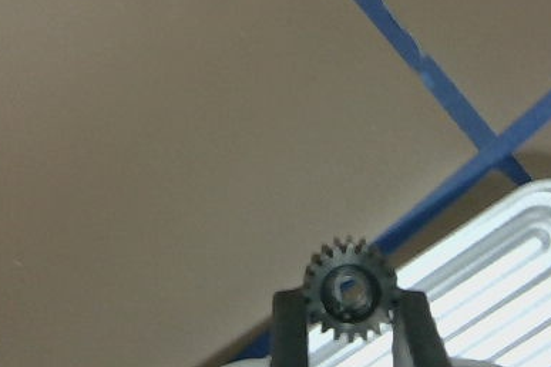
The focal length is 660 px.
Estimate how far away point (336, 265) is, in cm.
15.8
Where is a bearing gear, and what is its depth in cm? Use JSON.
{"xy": [349, 279], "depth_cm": 15.7}
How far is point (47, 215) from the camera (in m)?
0.29
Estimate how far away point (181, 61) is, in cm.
28.3
